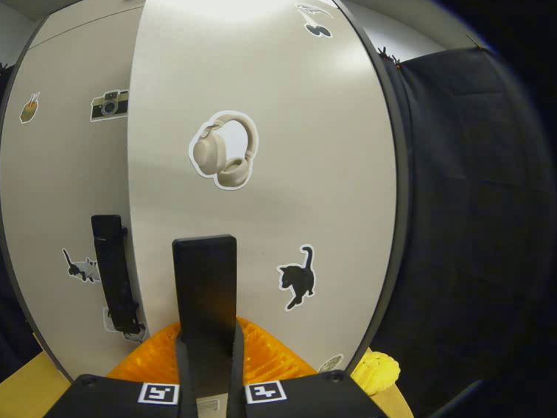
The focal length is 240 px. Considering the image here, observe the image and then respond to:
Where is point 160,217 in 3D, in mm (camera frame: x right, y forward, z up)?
(-56, 102, -5)

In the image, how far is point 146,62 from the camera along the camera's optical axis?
0.087 m

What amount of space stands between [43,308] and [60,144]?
214mm

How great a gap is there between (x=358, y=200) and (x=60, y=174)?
0.252 meters

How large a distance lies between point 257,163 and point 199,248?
60mm

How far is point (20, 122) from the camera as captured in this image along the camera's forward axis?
0.114 metres

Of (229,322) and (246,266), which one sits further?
(246,266)

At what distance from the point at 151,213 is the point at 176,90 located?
2.90 inches

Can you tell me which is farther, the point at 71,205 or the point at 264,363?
the point at 71,205

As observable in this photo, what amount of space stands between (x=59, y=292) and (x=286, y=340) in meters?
0.232

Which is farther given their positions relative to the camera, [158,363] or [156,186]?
[156,186]

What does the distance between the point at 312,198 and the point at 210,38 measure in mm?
128

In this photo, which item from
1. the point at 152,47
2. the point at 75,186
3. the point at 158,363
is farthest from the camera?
the point at 75,186

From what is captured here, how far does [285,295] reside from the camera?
14.5 cm

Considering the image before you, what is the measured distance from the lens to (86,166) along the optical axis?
0.150m

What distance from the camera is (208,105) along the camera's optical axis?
108mm

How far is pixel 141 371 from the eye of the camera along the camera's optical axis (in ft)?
0.191

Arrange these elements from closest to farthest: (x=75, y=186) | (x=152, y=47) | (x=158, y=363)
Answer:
(x=158, y=363)
(x=152, y=47)
(x=75, y=186)

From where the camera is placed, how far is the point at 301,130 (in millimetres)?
135

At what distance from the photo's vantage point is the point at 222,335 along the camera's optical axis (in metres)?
0.099

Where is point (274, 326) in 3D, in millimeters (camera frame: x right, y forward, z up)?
(3, 146, -92)

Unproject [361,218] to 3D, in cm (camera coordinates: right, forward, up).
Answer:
(6.3, 16.9, -0.7)

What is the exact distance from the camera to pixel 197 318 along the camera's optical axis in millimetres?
93
